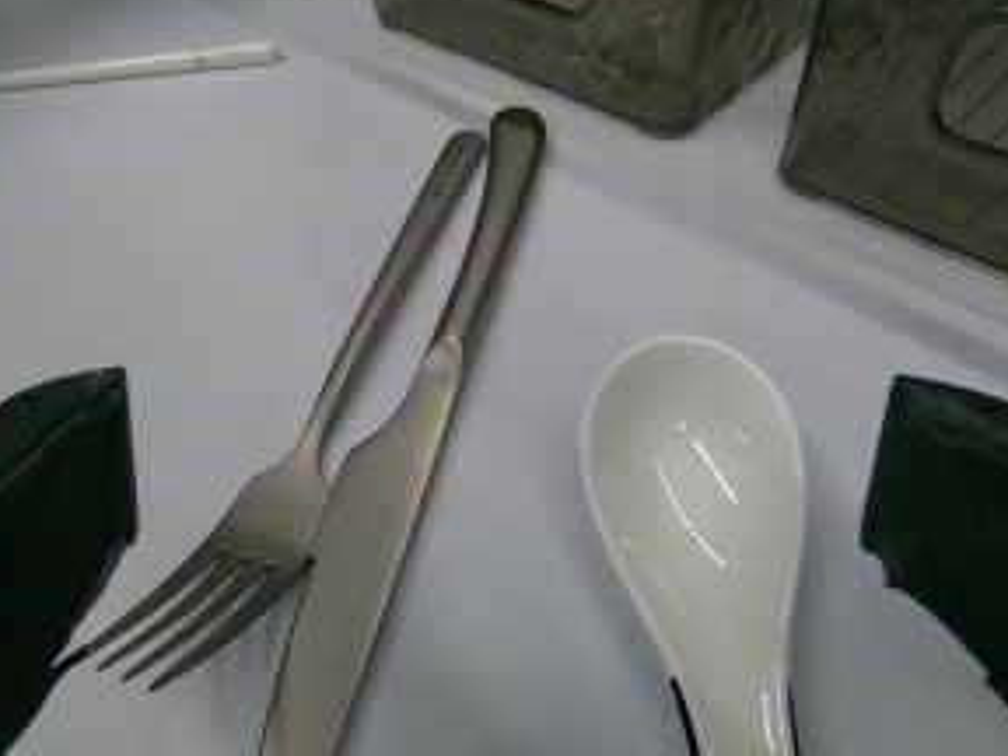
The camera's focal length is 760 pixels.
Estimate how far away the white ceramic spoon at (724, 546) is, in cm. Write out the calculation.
Physical span: about 3.5 cm
Edges: (607, 546), (803, 546)
Span in pixels = 803 - 607 = 196 px
Distance from the camera = focal length * physical span / span in pixels = 760 * 3.5 / 196 = 13.6 cm
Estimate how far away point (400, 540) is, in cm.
15.9
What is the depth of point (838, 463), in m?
0.157
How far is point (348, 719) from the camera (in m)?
0.138
